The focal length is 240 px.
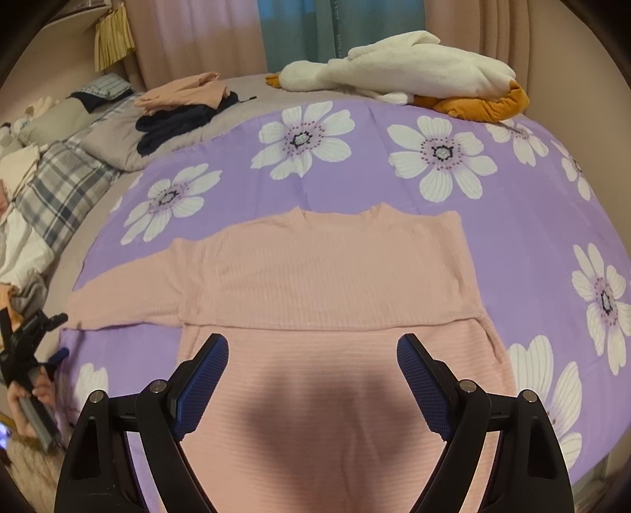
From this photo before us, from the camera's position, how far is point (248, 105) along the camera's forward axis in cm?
55.2

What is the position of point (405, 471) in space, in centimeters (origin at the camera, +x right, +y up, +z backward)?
(7.9, -17.6, -14.8)

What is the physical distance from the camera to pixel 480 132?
409 mm

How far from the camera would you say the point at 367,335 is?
235 mm

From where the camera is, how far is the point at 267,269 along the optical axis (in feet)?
0.97

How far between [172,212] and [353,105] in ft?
1.51

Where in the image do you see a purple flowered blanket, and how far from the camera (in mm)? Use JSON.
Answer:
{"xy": [513, 221], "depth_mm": 297}

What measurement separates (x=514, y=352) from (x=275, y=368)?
0.874 ft

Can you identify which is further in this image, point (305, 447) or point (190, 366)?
point (305, 447)

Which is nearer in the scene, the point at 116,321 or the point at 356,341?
the point at 356,341

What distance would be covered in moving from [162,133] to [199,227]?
1.466 feet

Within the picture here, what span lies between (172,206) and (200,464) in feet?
1.49

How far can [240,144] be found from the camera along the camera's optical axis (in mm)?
520

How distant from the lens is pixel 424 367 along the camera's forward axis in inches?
3.26

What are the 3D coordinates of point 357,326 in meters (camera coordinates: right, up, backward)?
(0.043, -0.055, -0.240)

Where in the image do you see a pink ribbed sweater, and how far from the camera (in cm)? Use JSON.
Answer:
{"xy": [323, 268], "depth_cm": 28.7}

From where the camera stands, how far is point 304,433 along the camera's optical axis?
0.18 m

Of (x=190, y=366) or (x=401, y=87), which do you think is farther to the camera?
(x=401, y=87)

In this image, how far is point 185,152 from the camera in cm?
55.3
